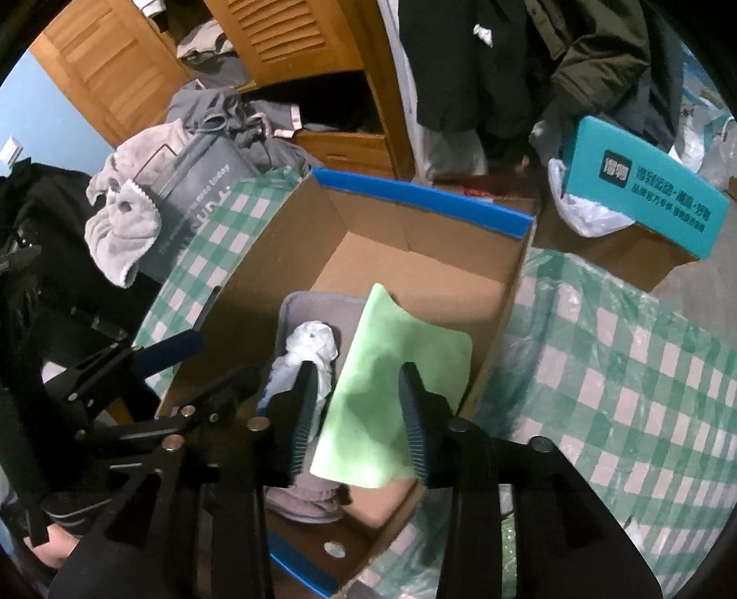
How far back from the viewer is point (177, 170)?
1.375 feet

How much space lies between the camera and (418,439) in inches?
3.25

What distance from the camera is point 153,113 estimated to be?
0.653 m

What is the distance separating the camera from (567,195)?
35.9 cm

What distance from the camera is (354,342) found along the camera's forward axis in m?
0.228

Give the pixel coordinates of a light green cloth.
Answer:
(392,393)

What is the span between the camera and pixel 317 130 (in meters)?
0.825

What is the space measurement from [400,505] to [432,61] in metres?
0.605

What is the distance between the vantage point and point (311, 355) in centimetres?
20.8

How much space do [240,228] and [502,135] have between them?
0.496 metres

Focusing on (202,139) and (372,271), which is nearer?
(372,271)

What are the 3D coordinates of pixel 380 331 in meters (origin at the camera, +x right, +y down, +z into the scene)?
(0.010, 0.027, 0.242)

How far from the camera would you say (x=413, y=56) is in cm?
35.7

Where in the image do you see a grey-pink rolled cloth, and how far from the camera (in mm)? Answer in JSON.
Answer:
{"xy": [303, 504], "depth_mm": 187}

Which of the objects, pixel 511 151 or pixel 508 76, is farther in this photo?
pixel 511 151

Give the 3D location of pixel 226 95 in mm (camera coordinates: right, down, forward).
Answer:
(-404, -593, 597)

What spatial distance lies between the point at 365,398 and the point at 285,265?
0.170 meters

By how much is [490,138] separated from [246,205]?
642 mm

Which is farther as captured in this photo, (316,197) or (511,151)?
(511,151)
